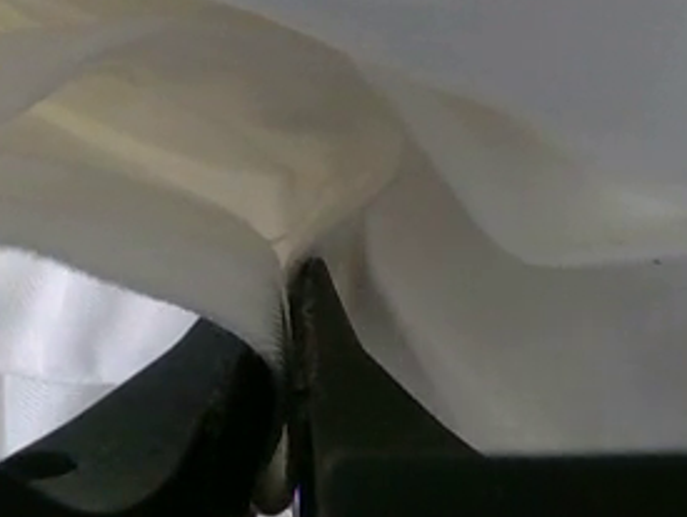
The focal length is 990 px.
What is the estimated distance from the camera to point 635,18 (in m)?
0.129

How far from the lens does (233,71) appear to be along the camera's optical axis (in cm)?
15.0

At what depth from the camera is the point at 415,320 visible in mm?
157

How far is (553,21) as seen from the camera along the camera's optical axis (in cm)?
13.2

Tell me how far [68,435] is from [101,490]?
44 mm

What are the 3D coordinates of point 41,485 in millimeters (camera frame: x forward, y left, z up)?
(69, 21, -15)

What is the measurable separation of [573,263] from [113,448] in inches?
3.45

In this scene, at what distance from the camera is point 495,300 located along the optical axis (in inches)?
6.01

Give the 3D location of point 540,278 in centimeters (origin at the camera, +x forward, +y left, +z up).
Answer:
(14.9, -3.0, -0.3)

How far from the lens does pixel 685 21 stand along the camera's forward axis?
0.417ft

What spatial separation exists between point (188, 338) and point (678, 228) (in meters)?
0.075

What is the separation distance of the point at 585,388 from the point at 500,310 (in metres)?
0.017

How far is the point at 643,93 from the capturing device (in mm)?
133

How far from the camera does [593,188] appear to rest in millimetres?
144

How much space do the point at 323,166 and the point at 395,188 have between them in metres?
0.012

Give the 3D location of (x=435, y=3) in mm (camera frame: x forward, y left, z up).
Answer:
(134, -13, 35)

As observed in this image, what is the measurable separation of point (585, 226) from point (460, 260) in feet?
0.064

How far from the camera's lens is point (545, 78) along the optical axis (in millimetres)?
136
